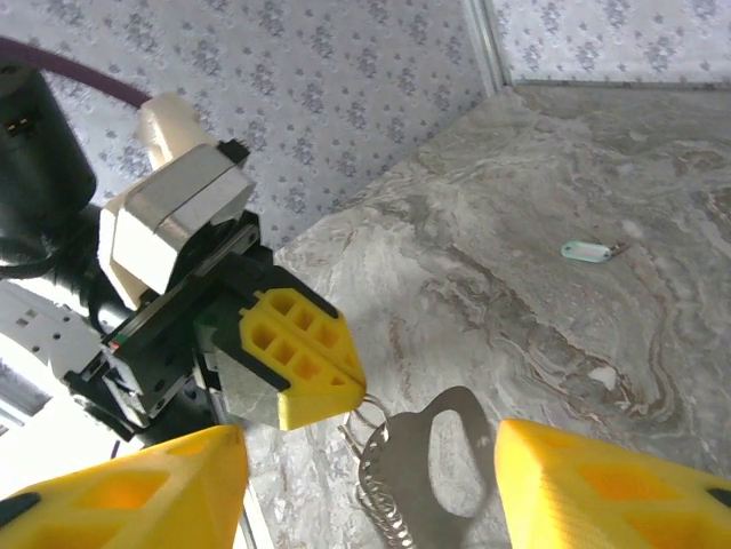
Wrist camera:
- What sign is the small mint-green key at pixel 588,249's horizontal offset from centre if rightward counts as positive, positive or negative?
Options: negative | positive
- positive
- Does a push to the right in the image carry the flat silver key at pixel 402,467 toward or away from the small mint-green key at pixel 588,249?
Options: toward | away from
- toward
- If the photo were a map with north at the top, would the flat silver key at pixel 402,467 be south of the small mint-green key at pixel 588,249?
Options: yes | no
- yes
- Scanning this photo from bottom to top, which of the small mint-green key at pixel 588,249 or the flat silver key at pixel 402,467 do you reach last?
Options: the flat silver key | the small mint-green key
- the small mint-green key
